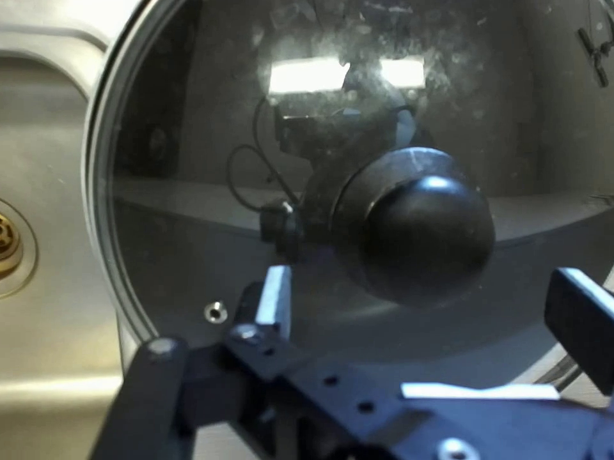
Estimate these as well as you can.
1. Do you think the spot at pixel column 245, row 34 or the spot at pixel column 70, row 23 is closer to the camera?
The spot at pixel column 245, row 34.
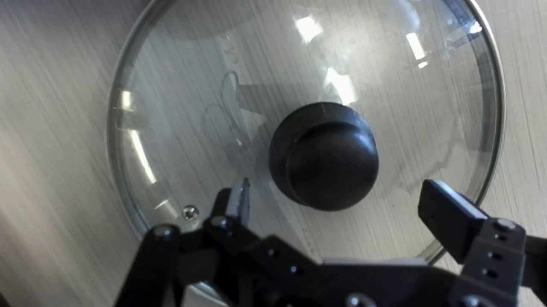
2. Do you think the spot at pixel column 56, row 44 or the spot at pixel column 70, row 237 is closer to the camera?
The spot at pixel column 56, row 44.
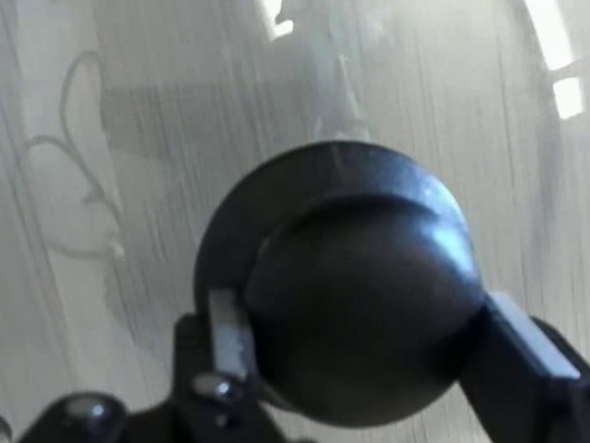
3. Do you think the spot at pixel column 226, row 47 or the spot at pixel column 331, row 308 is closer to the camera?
The spot at pixel column 331, row 308.
